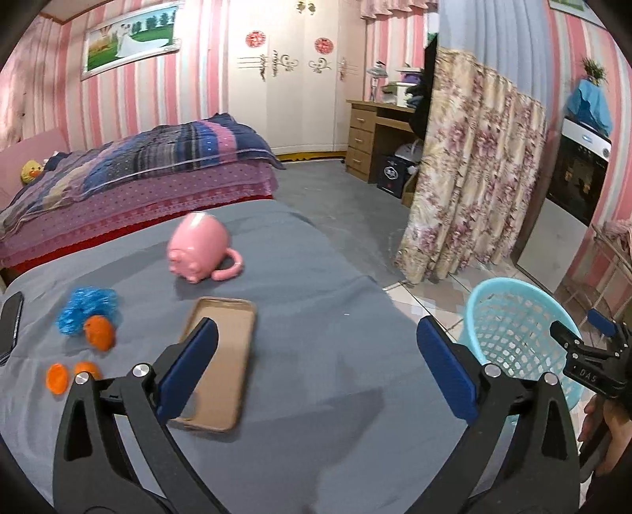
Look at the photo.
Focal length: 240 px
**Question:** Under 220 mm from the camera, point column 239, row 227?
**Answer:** No.

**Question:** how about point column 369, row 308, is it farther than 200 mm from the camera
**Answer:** Yes.

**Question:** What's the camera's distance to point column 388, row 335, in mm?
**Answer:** Estimated at 246 mm.

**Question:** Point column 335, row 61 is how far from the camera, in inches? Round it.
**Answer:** Looks like 83 in.

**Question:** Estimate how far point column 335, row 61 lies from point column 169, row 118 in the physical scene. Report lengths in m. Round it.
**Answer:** 2.03 m or so.

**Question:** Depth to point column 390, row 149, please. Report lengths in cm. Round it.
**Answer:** 195 cm from the camera.

